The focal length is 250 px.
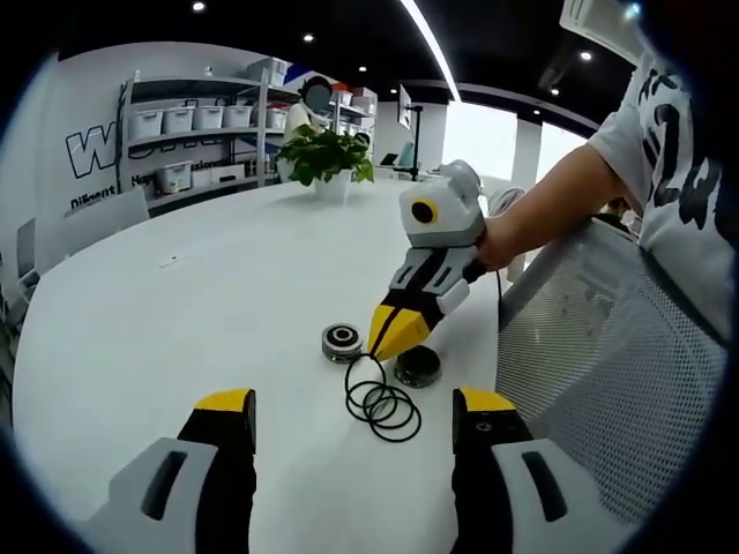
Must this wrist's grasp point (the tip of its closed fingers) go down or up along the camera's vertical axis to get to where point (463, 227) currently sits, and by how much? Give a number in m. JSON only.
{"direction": "up", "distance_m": 0.107}

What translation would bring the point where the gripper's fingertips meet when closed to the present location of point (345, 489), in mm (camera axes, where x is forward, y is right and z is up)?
(7, -17, -85)

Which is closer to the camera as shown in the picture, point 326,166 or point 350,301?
point 350,301

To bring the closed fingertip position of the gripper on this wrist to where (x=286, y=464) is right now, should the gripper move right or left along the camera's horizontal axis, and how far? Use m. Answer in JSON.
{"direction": "left", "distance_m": 0.060}

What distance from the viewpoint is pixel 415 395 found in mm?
202

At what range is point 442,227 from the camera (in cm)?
21.5

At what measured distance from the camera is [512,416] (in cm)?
7.5

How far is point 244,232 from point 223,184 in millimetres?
1986

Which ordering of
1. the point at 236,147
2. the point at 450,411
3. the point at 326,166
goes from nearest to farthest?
the point at 450,411, the point at 326,166, the point at 236,147

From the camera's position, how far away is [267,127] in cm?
219.4

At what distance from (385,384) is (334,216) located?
580 millimetres

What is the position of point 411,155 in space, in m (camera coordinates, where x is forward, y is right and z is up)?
(1.997, 0.424, 1.155)

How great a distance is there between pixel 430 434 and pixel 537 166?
227.38 inches

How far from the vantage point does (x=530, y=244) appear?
24.8 centimetres

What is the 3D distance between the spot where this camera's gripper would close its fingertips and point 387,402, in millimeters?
93

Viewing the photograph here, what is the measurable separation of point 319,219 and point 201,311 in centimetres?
45.1

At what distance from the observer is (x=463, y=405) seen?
0.295 ft

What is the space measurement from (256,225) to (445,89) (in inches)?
213.58

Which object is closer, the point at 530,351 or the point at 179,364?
the point at 179,364

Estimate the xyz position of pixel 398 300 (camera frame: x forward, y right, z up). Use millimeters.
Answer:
(215, 30, -17)

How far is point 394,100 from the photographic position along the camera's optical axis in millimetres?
4492

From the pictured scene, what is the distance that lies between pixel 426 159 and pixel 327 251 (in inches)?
209.73

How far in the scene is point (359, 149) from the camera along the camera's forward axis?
81.4 centimetres

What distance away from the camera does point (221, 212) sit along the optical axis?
2.427 feet

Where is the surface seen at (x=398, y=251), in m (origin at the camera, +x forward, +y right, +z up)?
(0.492, 0.068, 0.062)

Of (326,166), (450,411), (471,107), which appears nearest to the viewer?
(450,411)

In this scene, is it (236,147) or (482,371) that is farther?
(236,147)
